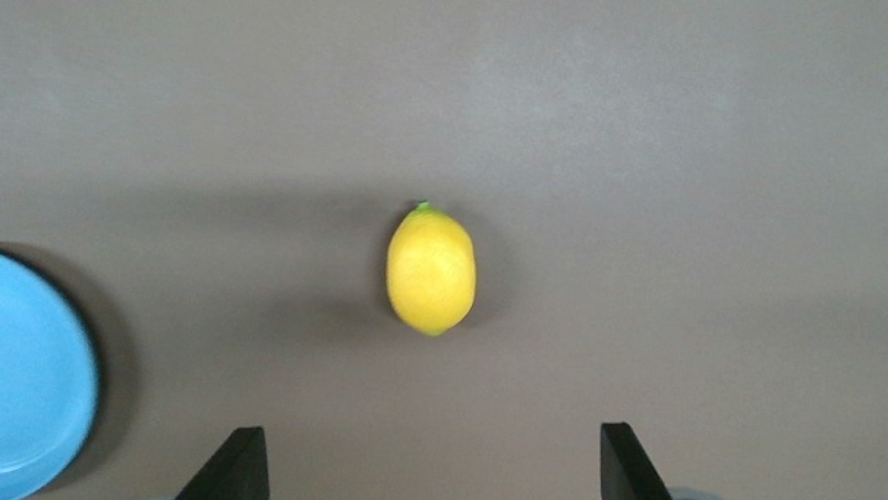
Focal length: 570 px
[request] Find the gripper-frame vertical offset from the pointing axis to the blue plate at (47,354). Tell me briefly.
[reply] It's 6.4 centimeters down in the gripper's frame.
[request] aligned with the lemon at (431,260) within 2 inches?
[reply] Yes
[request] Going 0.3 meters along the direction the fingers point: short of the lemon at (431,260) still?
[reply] No
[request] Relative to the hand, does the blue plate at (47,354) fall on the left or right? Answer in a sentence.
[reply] From the hand's current position, the blue plate at (47,354) is to the left.
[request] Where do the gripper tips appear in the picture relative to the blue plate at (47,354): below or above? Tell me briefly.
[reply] The gripper tips appear below the blue plate at (47,354) in the picture.
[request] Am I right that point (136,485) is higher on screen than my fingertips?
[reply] No.
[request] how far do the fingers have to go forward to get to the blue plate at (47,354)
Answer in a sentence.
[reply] Projected onto the approach axis, the distance from the fingertips to the blue plate at (47,354) comes to 24.8 centimeters.
